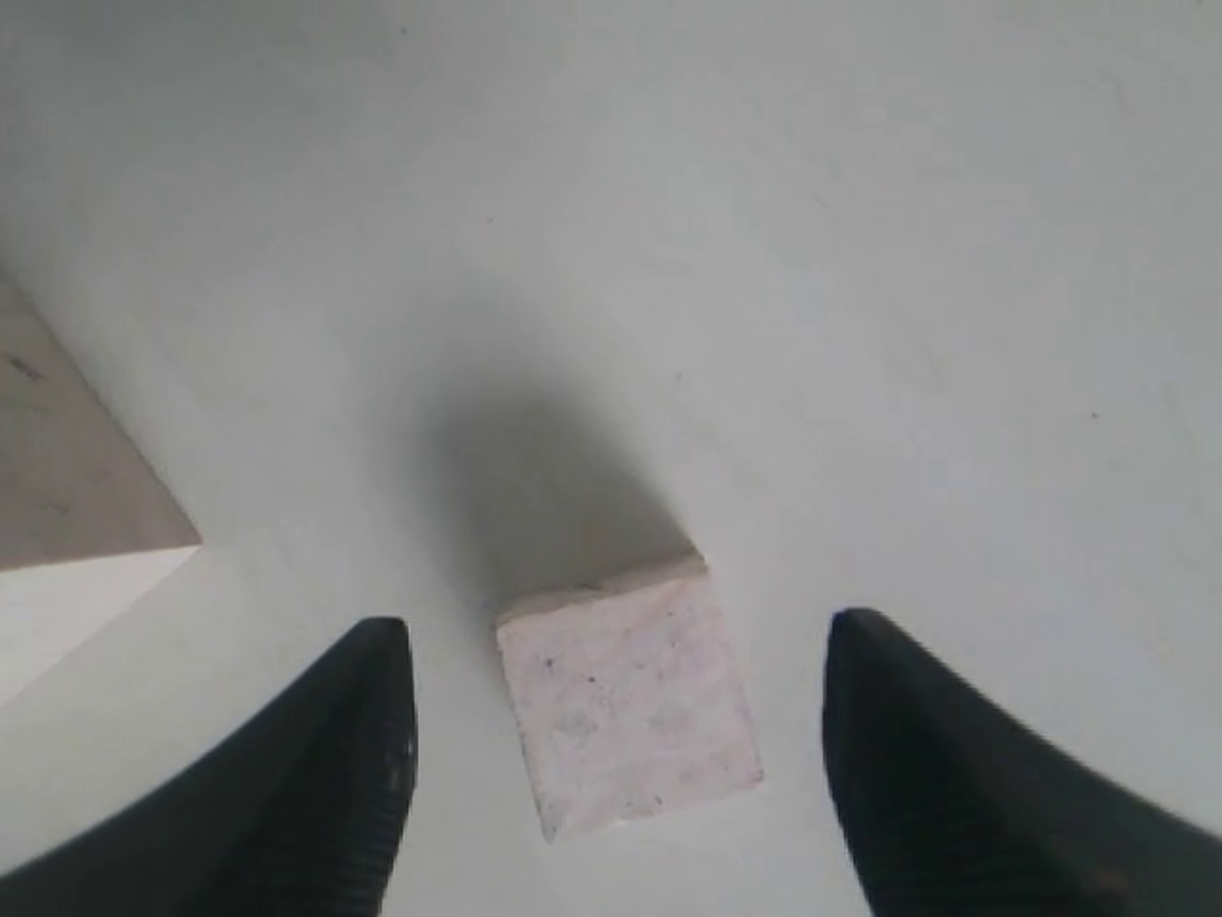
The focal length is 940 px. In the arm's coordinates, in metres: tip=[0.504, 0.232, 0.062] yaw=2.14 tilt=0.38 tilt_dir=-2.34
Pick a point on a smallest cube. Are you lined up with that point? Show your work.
Smallest cube: at (631, 698)
Going straight down, the gripper lands at: (635, 619)
Gap right in the picture ≈ 0.000 m
Gap up in the picture ≈ -0.013 m
Picture right, in the arm's axes = (cos(yaw), sin(yaw)) = (cos(2.14), sin(2.14)) = (-0.539, 0.842)
Picture up, in the arm's axes = (-sin(yaw), cos(yaw)) = (-0.842, -0.539)
Move = gap right × picture right + gap up × picture up = 0.000 × (-0.539, 0.842) + (-0.013) × (-0.842, -0.539) = (0.011, 0.007) m
Goal = tip + move = (0.504, 0.232) + (0.011, 0.007) = (0.515, 0.239) m
Length of the move = √(0.011² + 0.007²) = 0.013 m
Lined up (within 0.02 m)? 0.013 < 0.02, so yes
